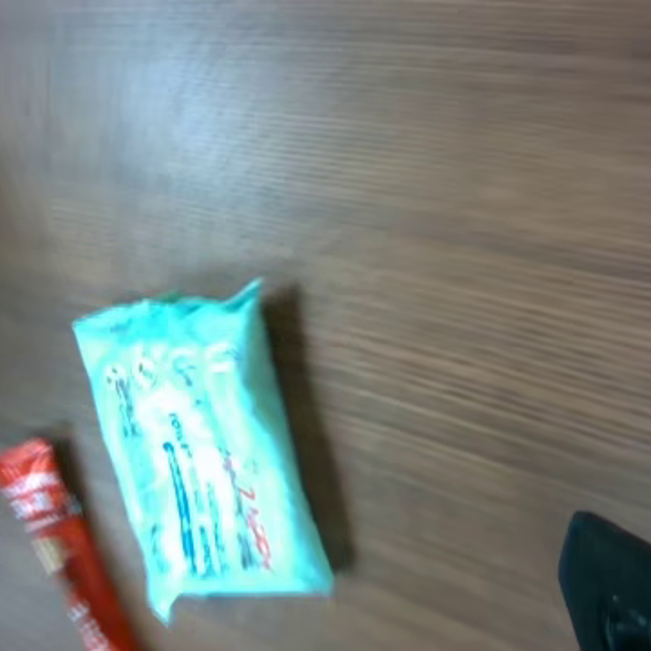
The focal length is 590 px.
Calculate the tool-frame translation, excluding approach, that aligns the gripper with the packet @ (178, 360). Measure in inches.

In the end effector's frame, pointing the fingers straight at the packet @ (178, 360) calls for a shift of 1.4 in to the left and 1.1 in down.

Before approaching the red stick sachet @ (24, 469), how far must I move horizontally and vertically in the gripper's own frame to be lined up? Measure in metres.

Move the gripper 0.115 m to the left and 0.098 m down.

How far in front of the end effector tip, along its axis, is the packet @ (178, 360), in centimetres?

About 11.1 cm.

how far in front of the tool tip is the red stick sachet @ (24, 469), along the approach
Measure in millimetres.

139 mm ahead.

